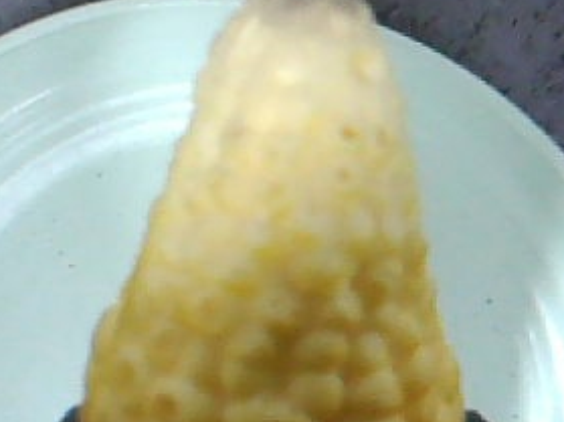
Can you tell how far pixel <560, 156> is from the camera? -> 8 in
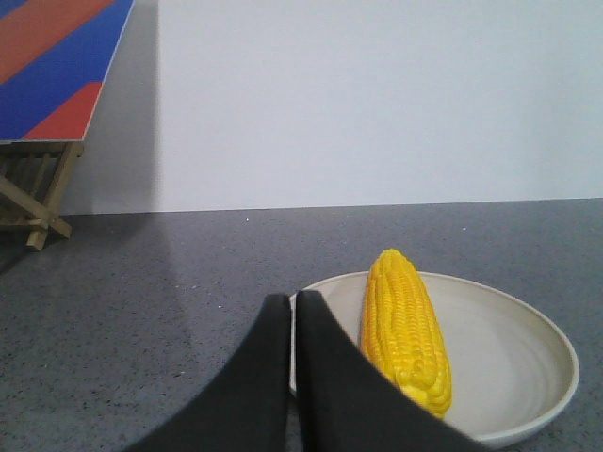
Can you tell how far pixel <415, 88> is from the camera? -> 26 in
